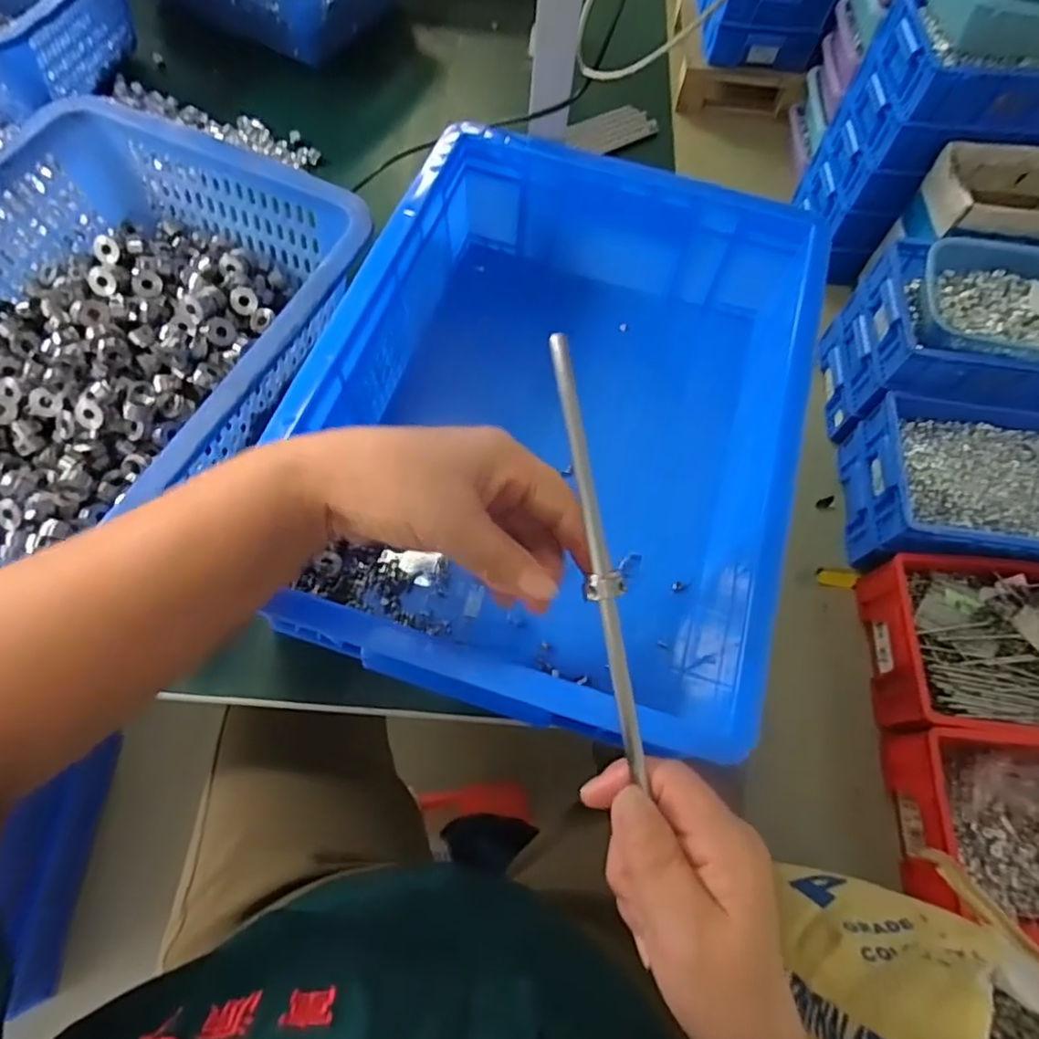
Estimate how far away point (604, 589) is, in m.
0.28
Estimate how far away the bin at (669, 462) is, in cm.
43.4
